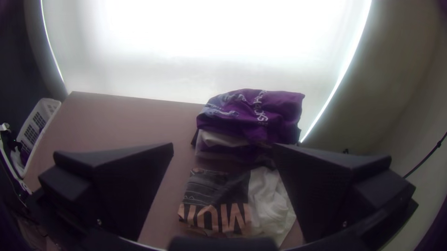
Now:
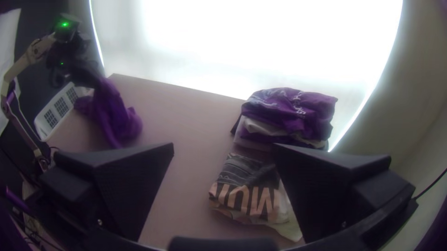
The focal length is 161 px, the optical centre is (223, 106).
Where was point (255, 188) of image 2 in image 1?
[223, 205]
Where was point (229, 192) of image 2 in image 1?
[197, 213]
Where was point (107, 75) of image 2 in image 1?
[67, 93]
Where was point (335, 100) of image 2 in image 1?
[302, 97]
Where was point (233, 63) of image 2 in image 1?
[188, 66]
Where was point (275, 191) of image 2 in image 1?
[244, 205]
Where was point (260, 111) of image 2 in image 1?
[217, 123]
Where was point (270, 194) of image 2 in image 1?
[240, 210]
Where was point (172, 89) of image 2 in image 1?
[128, 103]
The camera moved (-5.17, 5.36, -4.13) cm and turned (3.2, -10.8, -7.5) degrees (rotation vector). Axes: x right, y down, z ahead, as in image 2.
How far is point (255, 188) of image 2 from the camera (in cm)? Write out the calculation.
Match in image 1: (223, 205)
Lens distortion: too large to triangulate
Estimated depth ~ 35.0 cm
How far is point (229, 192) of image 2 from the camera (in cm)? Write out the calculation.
Match in image 1: (197, 213)
Lens distortion: too large to triangulate
Estimated depth ~ 34.1 cm
